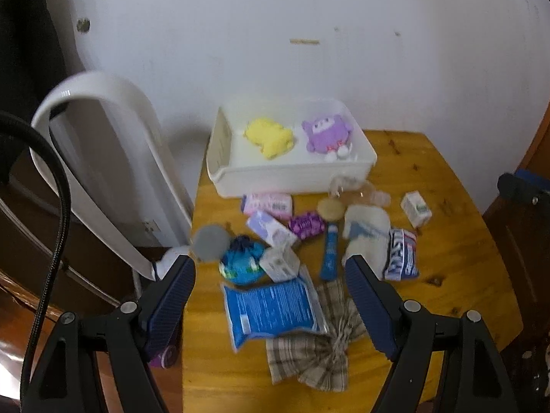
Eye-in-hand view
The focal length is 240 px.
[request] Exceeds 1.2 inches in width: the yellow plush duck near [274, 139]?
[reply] Yes
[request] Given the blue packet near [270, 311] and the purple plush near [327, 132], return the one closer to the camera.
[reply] The blue packet
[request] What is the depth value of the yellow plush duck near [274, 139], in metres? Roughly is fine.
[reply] 0.49 metres
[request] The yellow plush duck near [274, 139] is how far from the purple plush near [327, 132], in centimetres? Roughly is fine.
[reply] 12 centimetres
